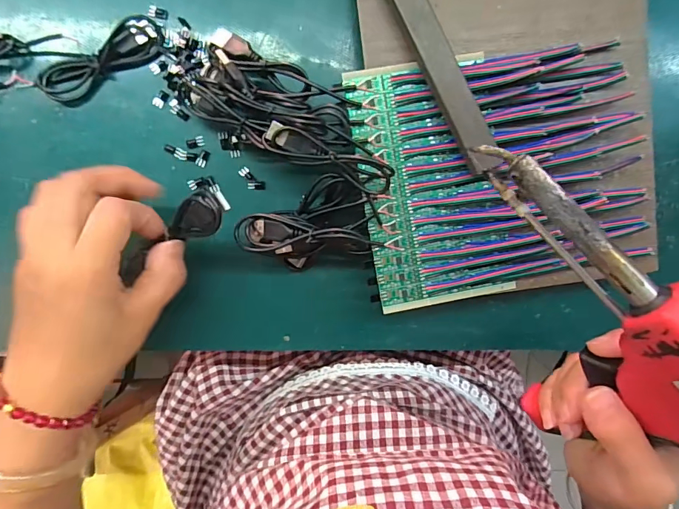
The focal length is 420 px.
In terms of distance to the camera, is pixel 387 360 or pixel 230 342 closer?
pixel 230 342

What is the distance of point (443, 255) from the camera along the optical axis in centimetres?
29.2

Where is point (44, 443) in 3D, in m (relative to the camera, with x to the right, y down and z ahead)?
(-0.165, 0.106, 0.247)

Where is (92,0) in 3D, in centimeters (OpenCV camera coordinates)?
(-16.9, -17.5, 30.2)

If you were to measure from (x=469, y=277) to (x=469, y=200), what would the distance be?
54mm

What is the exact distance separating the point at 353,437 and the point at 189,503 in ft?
0.635

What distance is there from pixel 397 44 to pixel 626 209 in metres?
0.200

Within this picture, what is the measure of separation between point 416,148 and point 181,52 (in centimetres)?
17.8

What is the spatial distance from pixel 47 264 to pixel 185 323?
0.342 feet

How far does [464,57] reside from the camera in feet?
0.913

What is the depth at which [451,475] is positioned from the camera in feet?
0.791

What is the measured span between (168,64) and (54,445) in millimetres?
252

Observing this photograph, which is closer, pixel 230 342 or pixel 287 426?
pixel 230 342

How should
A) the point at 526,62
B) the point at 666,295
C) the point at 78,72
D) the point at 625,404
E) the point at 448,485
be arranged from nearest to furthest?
the point at 666,295 < the point at 625,404 < the point at 448,485 < the point at 526,62 < the point at 78,72

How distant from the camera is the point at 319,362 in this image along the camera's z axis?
0.410 m

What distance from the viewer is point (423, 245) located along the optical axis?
0.291m

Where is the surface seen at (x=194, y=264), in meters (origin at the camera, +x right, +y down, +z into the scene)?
(-0.105, 0.007, 0.314)

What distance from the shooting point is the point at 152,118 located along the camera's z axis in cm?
30.9

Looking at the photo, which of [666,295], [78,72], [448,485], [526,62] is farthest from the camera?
[78,72]

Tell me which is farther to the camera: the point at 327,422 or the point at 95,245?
the point at 327,422

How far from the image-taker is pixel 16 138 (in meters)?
0.308

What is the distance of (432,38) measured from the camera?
0.851 feet

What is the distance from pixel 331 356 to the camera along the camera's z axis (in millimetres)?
420
